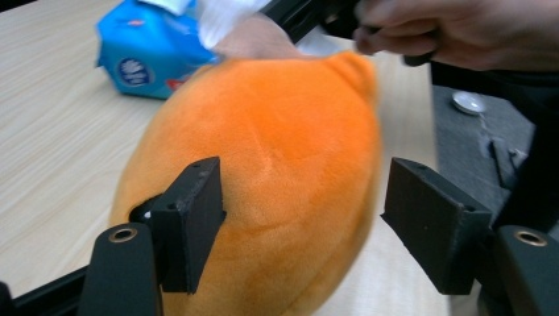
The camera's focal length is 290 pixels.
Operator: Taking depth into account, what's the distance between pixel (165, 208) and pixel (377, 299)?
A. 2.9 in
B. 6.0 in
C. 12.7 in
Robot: B. 6.0 in
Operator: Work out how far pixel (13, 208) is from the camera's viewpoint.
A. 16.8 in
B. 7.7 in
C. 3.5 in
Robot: B. 7.7 in
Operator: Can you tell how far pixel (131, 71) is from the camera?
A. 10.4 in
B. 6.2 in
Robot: A. 10.4 in
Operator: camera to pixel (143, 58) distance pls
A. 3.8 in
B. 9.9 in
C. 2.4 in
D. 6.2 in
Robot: B. 9.9 in
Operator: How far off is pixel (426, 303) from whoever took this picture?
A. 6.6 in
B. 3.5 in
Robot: A. 6.6 in
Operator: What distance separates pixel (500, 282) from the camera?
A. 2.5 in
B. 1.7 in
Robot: A. 2.5 in
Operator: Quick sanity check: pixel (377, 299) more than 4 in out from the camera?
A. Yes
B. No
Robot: A. Yes
